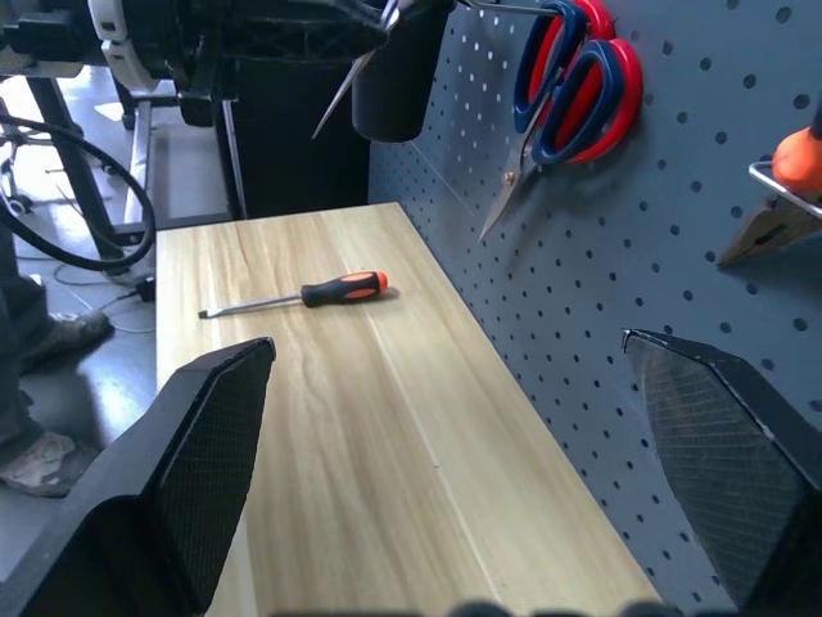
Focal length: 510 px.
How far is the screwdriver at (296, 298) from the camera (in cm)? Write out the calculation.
Actual span ≈ 18.3 cm
Endpoints: (199, 318), (387, 281)
Span in pixels = sqrt((387 - 199)^2 + (318 - 281)^2) = 192 px
Distance = focal length * actual span / span in pixels = 510 * 18.3 / 192 = 48.6 cm
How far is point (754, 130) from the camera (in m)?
0.21
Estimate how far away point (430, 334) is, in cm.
47.6
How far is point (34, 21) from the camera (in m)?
0.22
